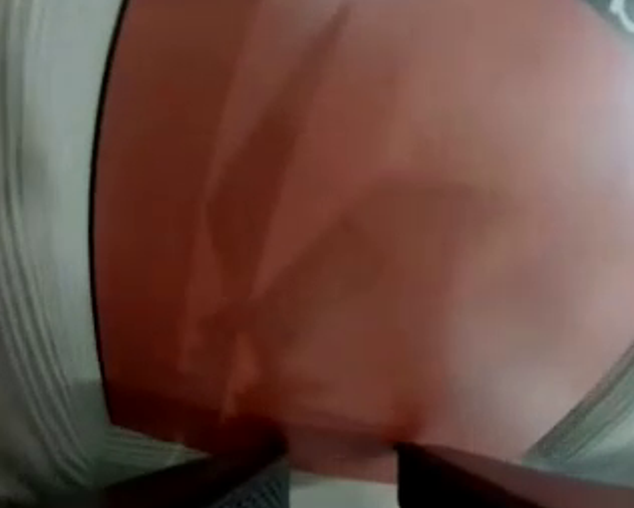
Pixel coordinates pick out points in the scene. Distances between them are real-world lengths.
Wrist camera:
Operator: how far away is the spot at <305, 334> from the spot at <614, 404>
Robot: About 18.9cm.
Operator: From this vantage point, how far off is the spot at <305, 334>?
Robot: It's about 8.4cm away.
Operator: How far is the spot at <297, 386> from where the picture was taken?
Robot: Depth: 9.0cm.
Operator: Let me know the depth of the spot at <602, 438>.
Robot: 11.5cm.
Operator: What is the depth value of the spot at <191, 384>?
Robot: That's 8.6cm.
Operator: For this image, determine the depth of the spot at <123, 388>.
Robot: Close to 8.9cm.
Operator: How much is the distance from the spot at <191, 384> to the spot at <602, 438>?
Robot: Approximately 22.4cm.
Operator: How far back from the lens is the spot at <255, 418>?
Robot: I'd estimate 9.9cm.
